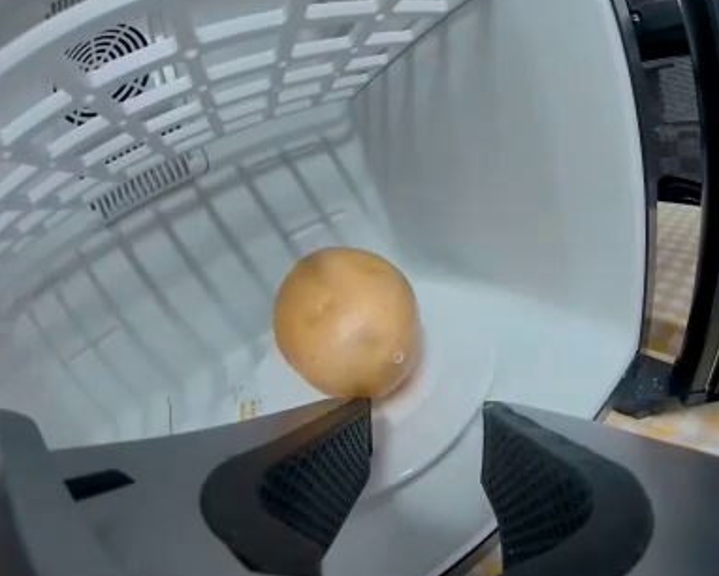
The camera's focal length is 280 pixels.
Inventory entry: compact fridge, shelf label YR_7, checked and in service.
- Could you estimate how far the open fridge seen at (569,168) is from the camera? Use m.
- 0.089 meters
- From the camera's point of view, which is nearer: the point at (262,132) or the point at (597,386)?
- the point at (597,386)
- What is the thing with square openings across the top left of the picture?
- It is a white slatted shelf or rack.
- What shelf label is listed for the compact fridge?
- The shelf label is YR_7.
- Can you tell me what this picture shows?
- A gripper is reaching toward a round, tan-coloured item inside an open white fridge-like compartment.
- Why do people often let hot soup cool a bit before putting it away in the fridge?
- To avoid warming the other food
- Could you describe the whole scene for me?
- The view looks into a white compartment with a slatted rack above and vents on the back wall. A round, tan-coloured item sits on a white plate, with two dark gripper jaws in front of it. Outside on the right, a checkered yellow and white cloth can be seen.
